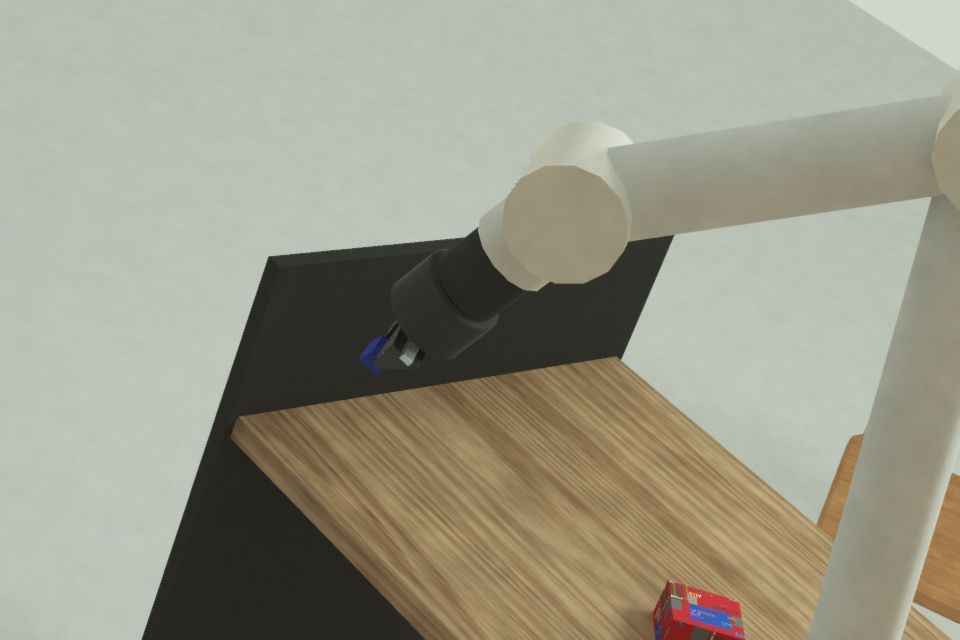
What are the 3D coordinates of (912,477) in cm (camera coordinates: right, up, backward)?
(32.6, -11.9, -164.7)

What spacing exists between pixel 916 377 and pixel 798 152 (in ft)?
0.643

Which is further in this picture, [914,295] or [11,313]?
[11,313]

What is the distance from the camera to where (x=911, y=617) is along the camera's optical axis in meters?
2.314

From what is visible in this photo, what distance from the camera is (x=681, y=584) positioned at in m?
2.136

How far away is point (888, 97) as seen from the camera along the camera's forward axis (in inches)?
265.93

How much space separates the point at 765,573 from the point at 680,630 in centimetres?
23.5

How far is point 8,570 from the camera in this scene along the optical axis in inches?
131.33

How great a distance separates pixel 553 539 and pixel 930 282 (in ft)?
2.349

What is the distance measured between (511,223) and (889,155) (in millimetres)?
275

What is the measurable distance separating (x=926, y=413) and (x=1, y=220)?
2929 millimetres

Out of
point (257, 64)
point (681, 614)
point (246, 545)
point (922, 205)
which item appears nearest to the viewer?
point (681, 614)

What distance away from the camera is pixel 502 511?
2224 mm

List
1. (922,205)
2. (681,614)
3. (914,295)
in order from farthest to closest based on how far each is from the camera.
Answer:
(922,205) → (681,614) → (914,295)

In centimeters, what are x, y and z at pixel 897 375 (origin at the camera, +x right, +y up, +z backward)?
(31.1, -4.1, -162.8)

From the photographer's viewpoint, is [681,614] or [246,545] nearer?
[681,614]

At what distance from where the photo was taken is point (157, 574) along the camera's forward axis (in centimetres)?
345.1

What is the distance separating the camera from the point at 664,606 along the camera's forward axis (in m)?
2.119

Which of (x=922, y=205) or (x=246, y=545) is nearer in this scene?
(x=246, y=545)

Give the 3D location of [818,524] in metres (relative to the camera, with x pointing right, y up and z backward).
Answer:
(0.517, -0.312, -3.342)

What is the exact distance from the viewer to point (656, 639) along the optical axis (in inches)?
83.14

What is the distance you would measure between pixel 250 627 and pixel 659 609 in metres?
0.529

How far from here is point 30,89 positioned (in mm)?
4793
